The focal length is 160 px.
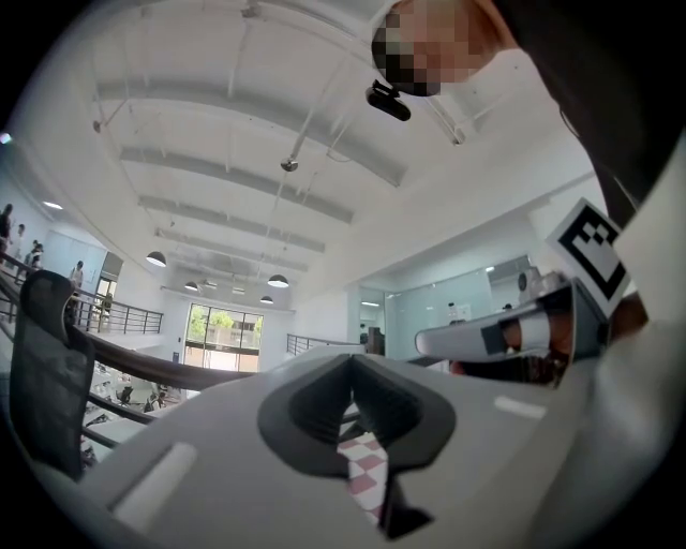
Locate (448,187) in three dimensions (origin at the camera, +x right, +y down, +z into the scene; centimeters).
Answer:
(132.2, -112.9, 174.8)

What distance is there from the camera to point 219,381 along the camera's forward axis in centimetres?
37.3

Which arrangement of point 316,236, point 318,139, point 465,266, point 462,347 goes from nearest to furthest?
1. point 462,347
2. point 318,139
3. point 465,266
4. point 316,236

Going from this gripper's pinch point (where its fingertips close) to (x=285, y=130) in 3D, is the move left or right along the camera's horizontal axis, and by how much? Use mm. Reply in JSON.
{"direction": "left", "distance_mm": 777}

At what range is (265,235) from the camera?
368.7 cm

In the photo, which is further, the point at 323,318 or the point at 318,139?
the point at 323,318

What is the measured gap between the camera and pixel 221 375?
0.385 m

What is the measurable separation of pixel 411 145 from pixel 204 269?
6618 mm

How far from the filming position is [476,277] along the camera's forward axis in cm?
283.1

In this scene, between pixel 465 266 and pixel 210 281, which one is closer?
pixel 465 266

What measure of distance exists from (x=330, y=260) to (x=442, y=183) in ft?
9.821

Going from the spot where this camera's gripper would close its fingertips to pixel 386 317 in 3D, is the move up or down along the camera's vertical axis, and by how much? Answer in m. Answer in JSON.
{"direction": "down", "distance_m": 1.119}

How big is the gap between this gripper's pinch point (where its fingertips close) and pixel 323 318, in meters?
4.290

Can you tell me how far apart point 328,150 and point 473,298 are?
12.081 feet

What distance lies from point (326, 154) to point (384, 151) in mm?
875

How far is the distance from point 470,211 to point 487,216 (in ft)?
0.693

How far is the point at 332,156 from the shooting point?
6.665 feet

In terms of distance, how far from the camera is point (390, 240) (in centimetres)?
252.6

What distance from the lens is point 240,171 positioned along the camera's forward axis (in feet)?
7.639

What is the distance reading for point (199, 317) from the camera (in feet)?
14.222

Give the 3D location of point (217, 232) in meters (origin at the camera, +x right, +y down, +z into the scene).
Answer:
(-3.304, -1.073, 3.427)

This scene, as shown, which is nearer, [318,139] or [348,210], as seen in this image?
[318,139]

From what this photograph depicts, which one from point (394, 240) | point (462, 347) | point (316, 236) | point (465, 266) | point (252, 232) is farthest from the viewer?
point (316, 236)

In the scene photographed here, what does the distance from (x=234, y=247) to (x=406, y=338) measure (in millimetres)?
5325

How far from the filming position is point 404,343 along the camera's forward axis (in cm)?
383.1

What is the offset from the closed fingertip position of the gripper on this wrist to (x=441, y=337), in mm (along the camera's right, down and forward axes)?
(69, -2, 6)

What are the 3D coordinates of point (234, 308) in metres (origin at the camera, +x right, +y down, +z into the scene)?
(-3.909, 1.195, 4.927)
